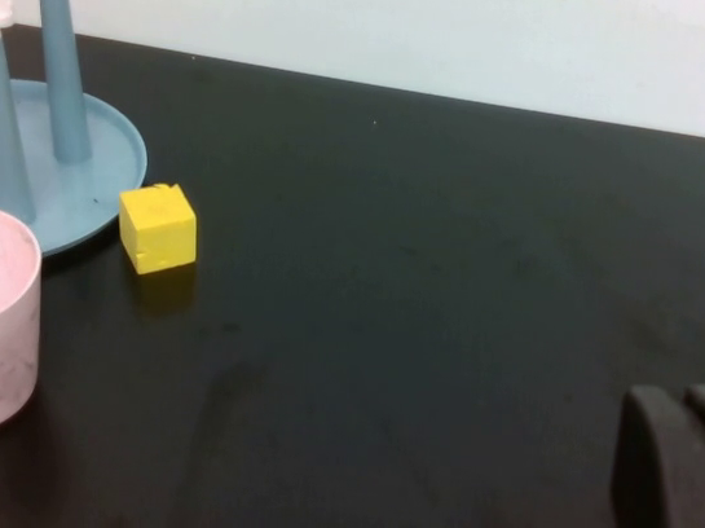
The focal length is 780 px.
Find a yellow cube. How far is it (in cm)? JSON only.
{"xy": [158, 224], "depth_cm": 33.0}
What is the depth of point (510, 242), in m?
0.39
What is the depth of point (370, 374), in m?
0.32
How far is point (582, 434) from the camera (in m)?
0.31
